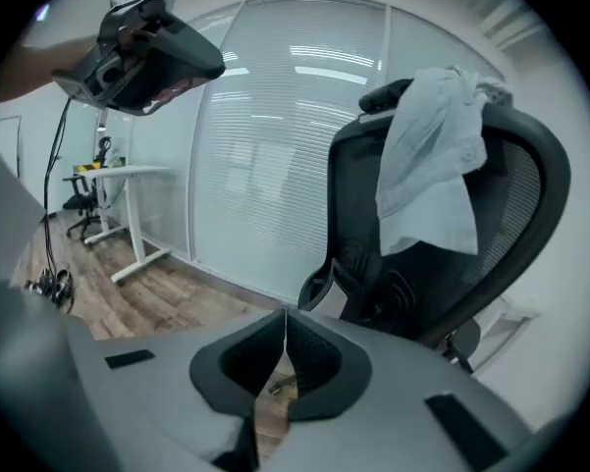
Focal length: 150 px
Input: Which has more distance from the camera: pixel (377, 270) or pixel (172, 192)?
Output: I think pixel (172, 192).
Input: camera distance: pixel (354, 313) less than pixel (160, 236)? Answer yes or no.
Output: yes
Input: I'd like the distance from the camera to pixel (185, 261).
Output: Close to 114.3 cm.
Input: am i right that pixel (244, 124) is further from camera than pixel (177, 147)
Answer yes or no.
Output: no
